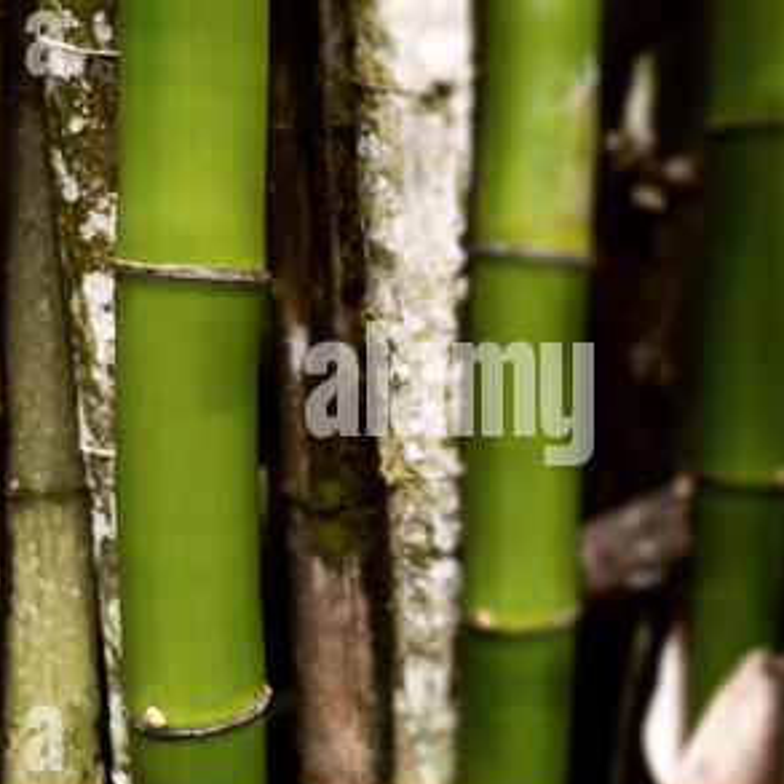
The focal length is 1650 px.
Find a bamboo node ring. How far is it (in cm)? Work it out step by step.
Pixel: (193, 274)
Opposite edges: (113, 266), (271, 279)
Size in pixels = sqrt((271 - 113)^2 + (279 - 266)^2) = 159 px
Real size: about 9.0 cm
Distance = focal length * real size / size in pixels = 1650 * 9.0 / 159 = 93.4 cm
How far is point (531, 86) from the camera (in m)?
1.079
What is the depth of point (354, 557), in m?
1.058
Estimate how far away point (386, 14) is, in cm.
101.1
